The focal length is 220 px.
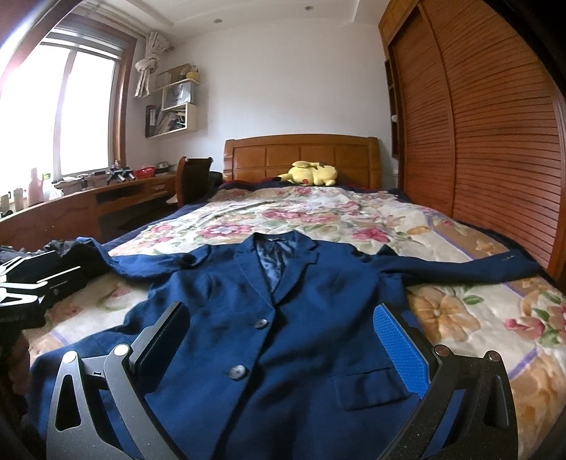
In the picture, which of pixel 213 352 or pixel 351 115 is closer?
pixel 213 352

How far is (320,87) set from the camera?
1660 mm

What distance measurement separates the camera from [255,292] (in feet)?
1.24

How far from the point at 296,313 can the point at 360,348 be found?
115 mm

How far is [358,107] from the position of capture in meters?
1.67

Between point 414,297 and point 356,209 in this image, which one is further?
point 356,209

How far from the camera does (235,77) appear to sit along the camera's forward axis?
170.9 centimetres

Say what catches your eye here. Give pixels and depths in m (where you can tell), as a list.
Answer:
- yellow plush toy [313, 173]: 1.630 m
- bedspread [460, 318]: 0.251 m
- headboard [300, 155]: 1.806 m
- slatted wardrobe doors [495, 141]
- jacket [283, 339]: 0.241 m

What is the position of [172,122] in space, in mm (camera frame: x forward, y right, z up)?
(1752, -1079, 1184)

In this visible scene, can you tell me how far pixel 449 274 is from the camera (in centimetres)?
34.5

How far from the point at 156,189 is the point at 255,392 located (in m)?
1.85

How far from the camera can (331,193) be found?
1.49 meters

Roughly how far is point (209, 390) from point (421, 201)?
1453mm

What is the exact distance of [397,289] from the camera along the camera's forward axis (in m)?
0.33

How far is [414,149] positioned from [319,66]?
1242 millimetres

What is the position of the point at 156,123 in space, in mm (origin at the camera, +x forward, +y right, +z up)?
(1753, -1286, 1227)

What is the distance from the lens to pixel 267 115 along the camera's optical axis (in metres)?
1.81
